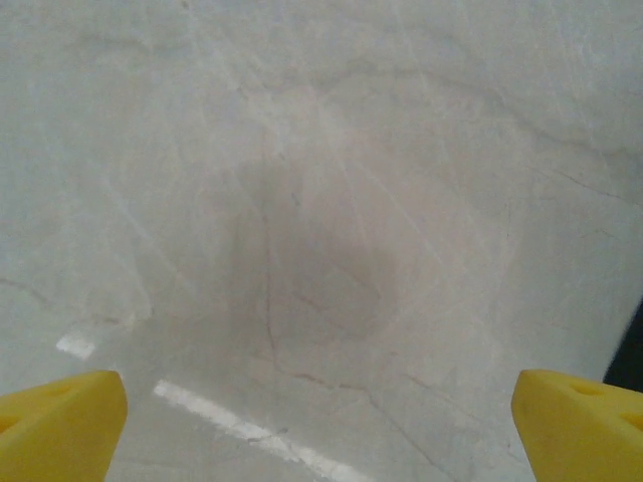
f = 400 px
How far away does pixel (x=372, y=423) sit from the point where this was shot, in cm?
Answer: Approximately 15.2 cm.
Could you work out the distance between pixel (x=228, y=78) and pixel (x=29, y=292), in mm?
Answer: Approximately 96 mm.
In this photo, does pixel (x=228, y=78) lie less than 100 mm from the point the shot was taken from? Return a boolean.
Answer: False
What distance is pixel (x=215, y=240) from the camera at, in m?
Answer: Approximately 0.135 m.
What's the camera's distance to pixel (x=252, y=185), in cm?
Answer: Approximately 13.5 cm.
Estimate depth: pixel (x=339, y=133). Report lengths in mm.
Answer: Approximately 137 mm.
